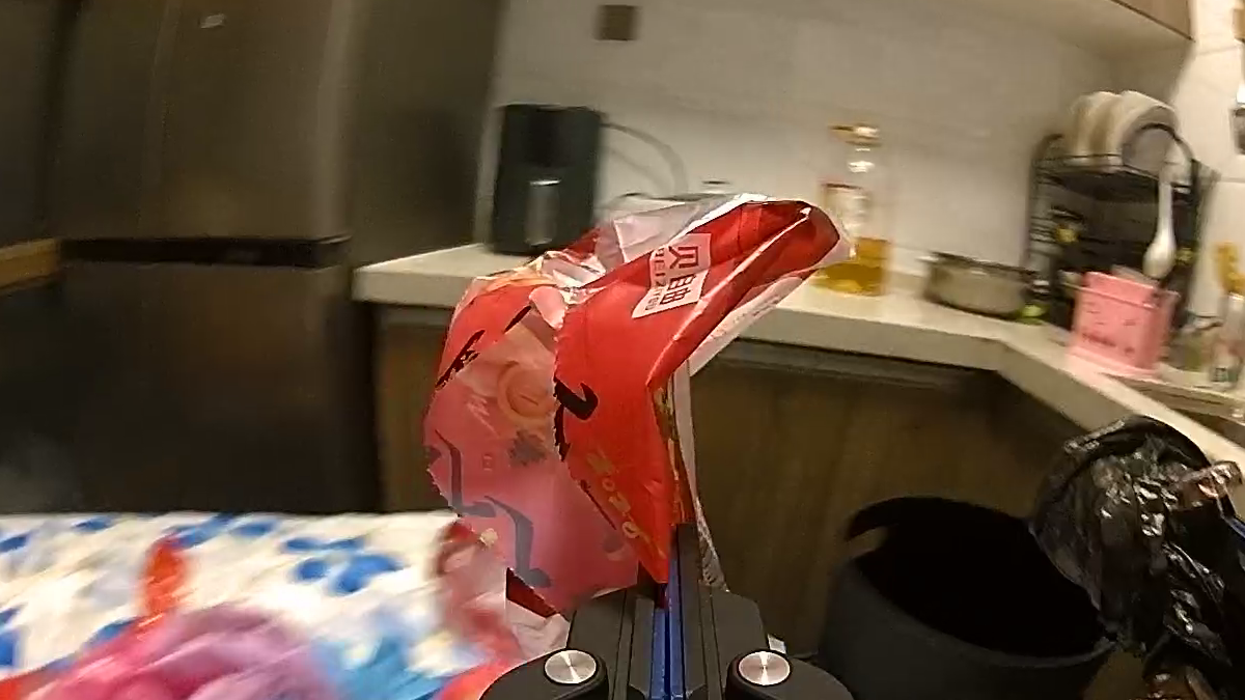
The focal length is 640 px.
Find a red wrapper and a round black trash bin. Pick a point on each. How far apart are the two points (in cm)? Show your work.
Red wrapper: at (558, 438), depth: about 10.8 cm
Round black trash bin: at (956, 611), depth: about 49.1 cm
Difference across the image: about 32.8 cm
Depth difference = 49.1 - 10.8 = 38.3 cm
Total distance = sqrt(difference across the image^2 + depth difference^2) = sqrt(32.8^2 + 38.3^2) = 50.4 cm
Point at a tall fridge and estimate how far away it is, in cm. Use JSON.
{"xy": [281, 40], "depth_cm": 65.6}
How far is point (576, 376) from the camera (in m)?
0.105
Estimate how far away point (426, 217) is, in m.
1.079
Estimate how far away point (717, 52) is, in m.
1.275
